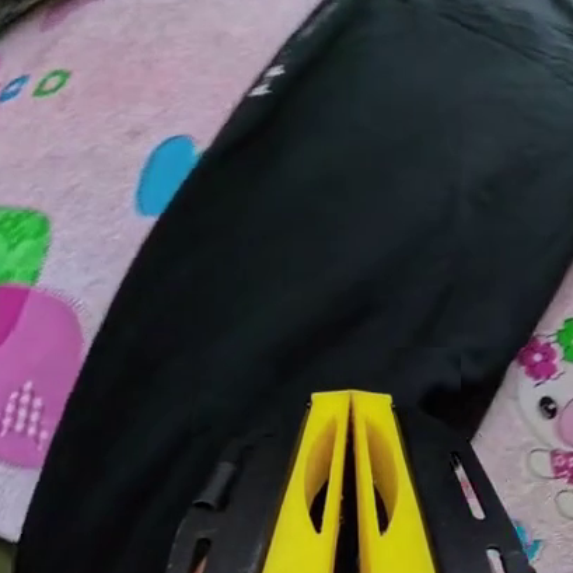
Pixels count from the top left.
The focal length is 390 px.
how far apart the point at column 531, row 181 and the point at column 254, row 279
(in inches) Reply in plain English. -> The distance of the point at column 531, row 181 from the point at column 254, row 279 is about 8.8 in.
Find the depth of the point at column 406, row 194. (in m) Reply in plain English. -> The camera sees the point at column 406, row 194 at a depth of 0.266 m.
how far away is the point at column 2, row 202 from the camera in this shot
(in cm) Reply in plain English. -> In this image, the depth of the point at column 2, row 202 is roughly 32.3 cm.
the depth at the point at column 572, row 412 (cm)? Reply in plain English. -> The point at column 572, row 412 sits 21.9 cm from the camera.
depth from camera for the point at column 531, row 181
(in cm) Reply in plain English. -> The camera sees the point at column 531, row 181 at a depth of 27.2 cm.
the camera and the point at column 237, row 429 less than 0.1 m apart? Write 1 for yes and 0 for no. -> 0
